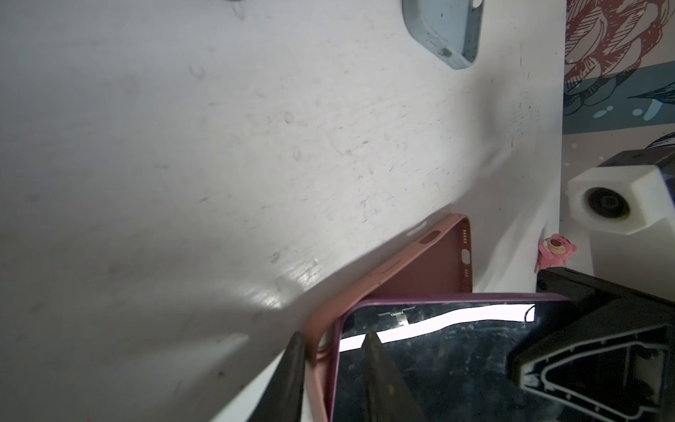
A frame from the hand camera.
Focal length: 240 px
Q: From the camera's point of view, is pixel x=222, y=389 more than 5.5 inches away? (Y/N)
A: N
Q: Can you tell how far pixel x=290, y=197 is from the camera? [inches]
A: Somewhere near 3.6 inches.
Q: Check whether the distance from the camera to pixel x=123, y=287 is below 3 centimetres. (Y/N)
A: N
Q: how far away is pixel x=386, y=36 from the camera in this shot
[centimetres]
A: The camera is 11.6 centimetres from pixel x=386, y=36.
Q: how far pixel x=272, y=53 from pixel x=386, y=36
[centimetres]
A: The distance is about 6.5 centimetres.
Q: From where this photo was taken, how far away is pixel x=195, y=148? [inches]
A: Approximately 2.7 inches.
